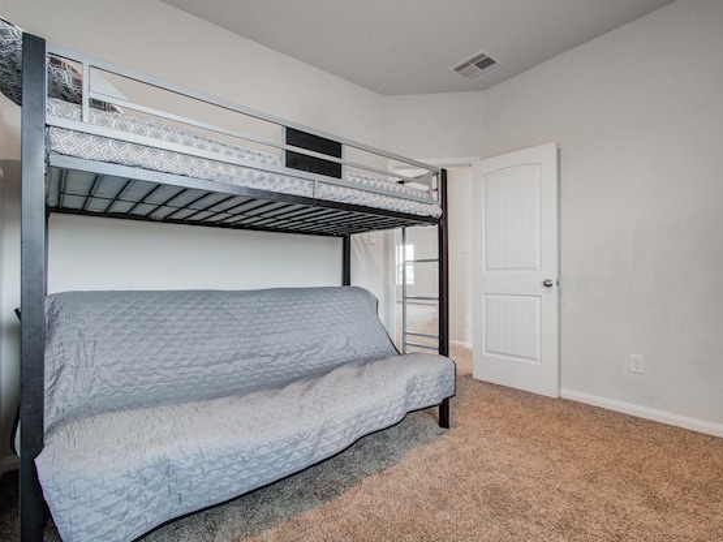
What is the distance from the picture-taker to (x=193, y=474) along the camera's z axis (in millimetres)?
992

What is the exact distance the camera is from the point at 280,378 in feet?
5.65

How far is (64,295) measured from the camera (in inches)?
60.3

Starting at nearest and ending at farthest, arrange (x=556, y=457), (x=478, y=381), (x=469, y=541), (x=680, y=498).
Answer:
(x=469, y=541), (x=680, y=498), (x=556, y=457), (x=478, y=381)

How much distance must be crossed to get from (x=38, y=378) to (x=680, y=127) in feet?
10.6

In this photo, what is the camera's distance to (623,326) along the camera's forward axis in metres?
2.30

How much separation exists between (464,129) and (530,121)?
1.92ft

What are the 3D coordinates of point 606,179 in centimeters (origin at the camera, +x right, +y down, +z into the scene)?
(172, -64, 240)

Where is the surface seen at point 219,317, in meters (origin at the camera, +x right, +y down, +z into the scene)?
(-0.71, 0.23, 1.82)

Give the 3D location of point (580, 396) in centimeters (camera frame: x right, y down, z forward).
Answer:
(159, 91, 248)

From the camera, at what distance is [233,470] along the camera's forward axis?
1.05 meters

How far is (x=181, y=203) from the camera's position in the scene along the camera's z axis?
5.56 feet

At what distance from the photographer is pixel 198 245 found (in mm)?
2259

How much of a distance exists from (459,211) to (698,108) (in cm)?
249

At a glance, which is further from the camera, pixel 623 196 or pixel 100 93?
pixel 623 196

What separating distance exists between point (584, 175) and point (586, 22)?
38.8 inches

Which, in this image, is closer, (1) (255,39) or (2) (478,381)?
(1) (255,39)

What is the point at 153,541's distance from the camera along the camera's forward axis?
46.0 inches

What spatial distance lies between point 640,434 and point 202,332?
95.0 inches

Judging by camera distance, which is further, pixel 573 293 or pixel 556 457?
pixel 573 293

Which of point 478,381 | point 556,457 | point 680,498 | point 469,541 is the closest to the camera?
point 469,541

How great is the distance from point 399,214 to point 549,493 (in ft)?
4.74

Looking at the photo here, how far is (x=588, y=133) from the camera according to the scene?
250cm
